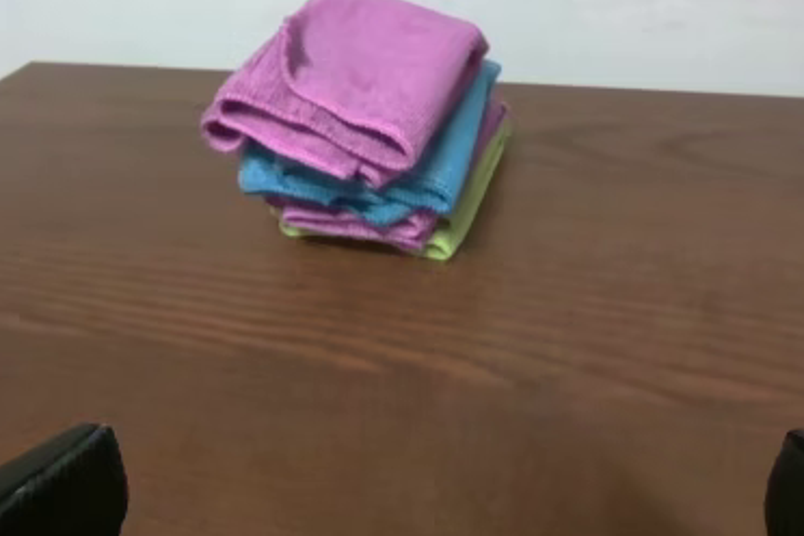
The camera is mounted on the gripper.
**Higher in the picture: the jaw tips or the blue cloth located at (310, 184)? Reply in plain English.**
The blue cloth located at (310, 184) is higher in the picture.

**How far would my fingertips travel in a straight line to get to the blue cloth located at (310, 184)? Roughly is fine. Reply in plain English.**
From the end effector fingertips to the blue cloth located at (310, 184) it is 30 cm.

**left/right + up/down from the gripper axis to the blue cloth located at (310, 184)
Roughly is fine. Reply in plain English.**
In the gripper frame, pointing the fingers straight at the blue cloth located at (310, 184) calls for a shift of 7 cm left and 8 cm down.

